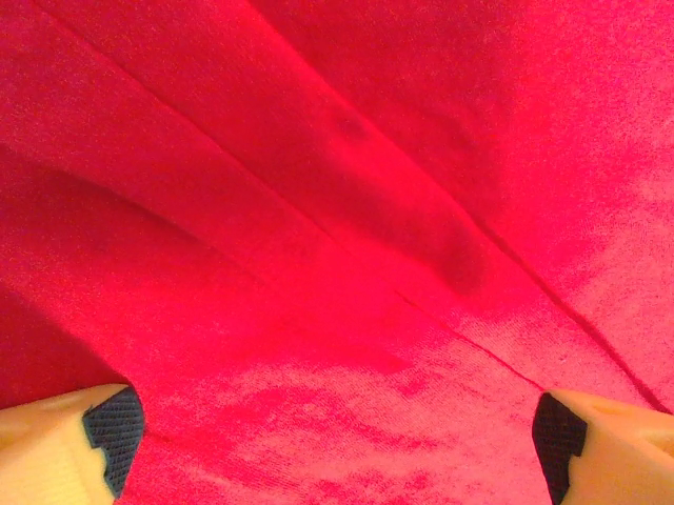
My fingers need to get to the red cloth at pixel (342, 225). Left or right, up or down, forward or back, by how much each, in m? 0.002 right, 0.038 up, 0.016 forward
